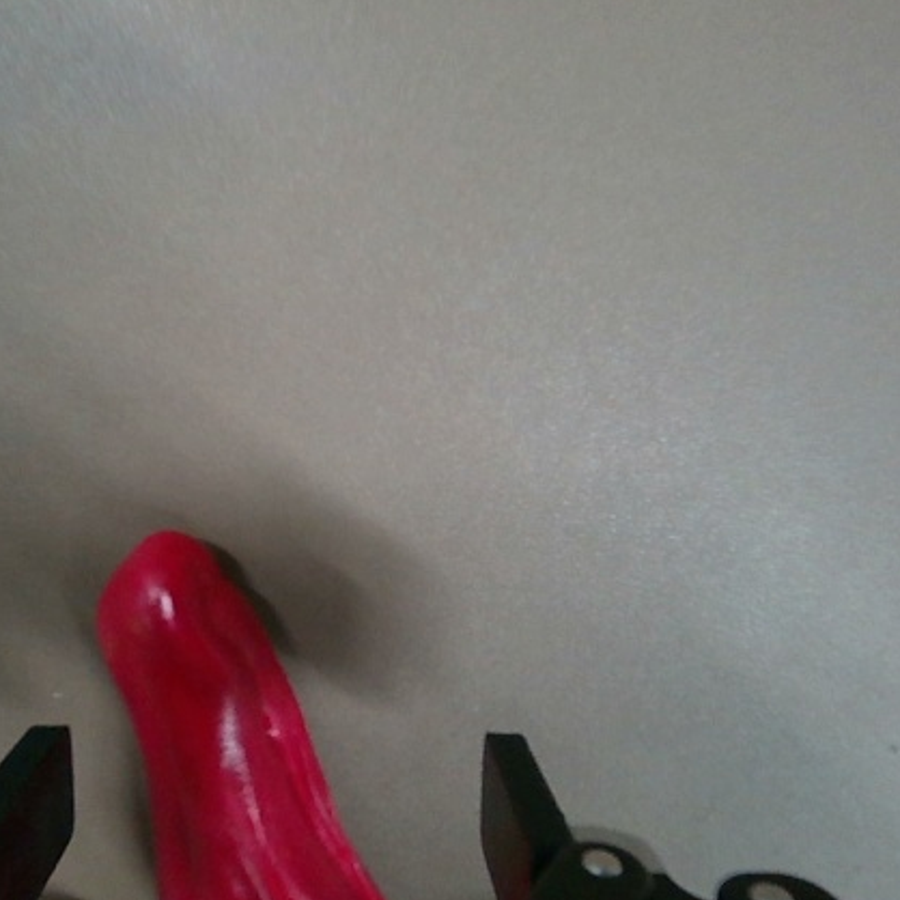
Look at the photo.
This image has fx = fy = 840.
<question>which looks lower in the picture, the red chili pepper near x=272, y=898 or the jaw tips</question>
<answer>the red chili pepper near x=272, y=898</answer>
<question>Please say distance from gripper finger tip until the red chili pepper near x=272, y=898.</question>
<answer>2 cm</answer>
